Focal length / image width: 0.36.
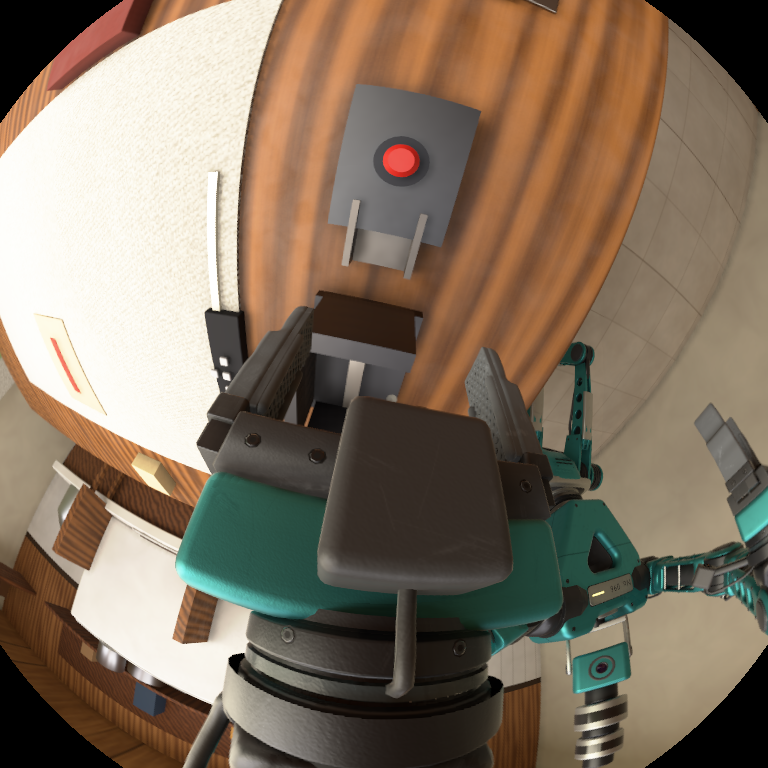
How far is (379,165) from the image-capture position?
6.78 inches

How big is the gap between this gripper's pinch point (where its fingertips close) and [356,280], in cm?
14.0

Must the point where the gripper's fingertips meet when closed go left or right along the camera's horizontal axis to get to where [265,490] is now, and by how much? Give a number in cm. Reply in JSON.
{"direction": "left", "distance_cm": 3.3}

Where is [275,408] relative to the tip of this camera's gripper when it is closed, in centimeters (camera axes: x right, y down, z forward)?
(-5.1, 3.1, -4.7)

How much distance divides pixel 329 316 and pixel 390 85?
8.65 inches

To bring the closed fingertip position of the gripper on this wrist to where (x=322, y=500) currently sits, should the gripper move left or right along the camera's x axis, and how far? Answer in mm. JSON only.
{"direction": "left", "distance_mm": 20}

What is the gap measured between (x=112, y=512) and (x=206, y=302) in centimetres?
170.3

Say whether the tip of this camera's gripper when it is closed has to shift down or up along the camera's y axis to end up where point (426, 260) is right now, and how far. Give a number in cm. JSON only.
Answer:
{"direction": "up", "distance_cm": 9.6}

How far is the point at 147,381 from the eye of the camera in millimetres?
380

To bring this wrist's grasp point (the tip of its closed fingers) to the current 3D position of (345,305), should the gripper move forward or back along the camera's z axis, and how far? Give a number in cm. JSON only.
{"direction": "forward", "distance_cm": 9.2}

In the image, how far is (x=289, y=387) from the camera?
4.95 inches

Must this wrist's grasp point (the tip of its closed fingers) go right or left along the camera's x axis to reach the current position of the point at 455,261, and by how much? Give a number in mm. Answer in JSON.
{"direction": "right", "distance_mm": 62}

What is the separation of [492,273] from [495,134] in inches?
5.45

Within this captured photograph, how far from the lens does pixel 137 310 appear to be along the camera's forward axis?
287mm

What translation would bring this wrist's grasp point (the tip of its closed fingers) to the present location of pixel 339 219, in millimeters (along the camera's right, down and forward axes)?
(-44, -118, 50)

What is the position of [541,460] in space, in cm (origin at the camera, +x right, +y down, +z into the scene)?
(6.0, 2.9, 9.3)

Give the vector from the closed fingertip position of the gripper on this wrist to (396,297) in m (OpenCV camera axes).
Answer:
(0.006, -0.067, 0.118)

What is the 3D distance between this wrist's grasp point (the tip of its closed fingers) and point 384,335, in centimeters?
6.8

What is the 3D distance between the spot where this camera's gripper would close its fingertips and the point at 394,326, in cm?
8.5

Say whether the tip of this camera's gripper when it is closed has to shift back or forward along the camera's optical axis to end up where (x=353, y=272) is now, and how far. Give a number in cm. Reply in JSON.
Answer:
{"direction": "forward", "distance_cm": 10.3}
